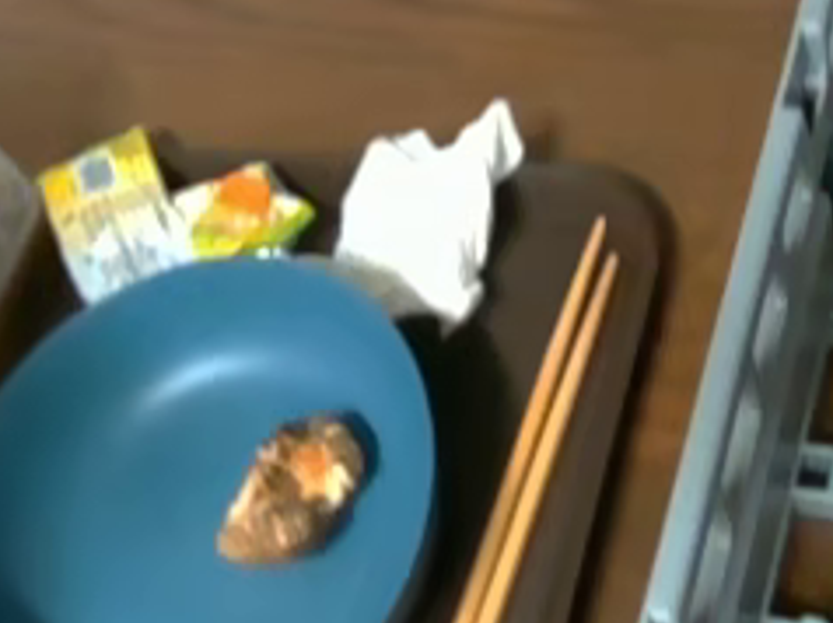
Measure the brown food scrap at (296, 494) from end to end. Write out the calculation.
True size ≈ 5.9 cm
Endpoints: (265, 561), (332, 419)
Size in pixels = √((332 - 265)² + (561 - 419)²) = 157 px
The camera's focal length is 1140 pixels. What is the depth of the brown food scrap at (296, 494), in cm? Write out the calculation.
Depth = focal length × true size / size in pixels = 1140 × 5.9 / 157 = 42.8 cm
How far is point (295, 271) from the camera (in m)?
0.426
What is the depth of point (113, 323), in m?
0.450
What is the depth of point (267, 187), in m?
0.486
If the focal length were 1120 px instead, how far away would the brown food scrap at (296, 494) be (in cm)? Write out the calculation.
Depth = focal length × true size / size in pixels = 1120 × 5.9 / 157 = 42.1 cm
